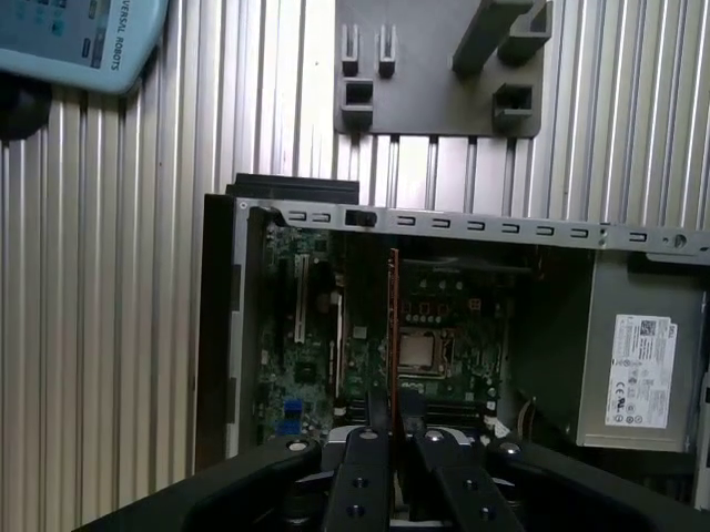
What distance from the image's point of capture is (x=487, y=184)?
443 millimetres

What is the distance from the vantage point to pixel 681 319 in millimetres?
295

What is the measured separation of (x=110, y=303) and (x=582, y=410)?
44.5cm

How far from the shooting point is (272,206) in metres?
0.28

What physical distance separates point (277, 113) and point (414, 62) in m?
0.14

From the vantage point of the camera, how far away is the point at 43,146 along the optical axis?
1.469 feet

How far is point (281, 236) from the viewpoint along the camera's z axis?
0.43m

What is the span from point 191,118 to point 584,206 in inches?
16.07

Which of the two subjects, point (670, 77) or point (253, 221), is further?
point (670, 77)

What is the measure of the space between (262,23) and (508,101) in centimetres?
25.5

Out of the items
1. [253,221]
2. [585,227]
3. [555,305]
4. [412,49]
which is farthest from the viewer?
[412,49]

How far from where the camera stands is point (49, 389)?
46.2cm

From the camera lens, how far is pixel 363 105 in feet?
1.38

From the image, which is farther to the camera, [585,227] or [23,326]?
[23,326]

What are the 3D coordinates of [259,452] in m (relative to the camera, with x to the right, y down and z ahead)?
(-0.024, 0.045, 0.108)

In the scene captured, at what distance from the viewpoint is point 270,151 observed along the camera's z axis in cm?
44.3

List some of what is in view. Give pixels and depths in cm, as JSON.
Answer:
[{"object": "motherboard", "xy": [444, 299], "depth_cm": 43.8}, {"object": "pendant", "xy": [78, 40], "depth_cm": 40.9}]

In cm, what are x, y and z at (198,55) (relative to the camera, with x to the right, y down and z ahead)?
(-15.9, -21.6, 43.7)
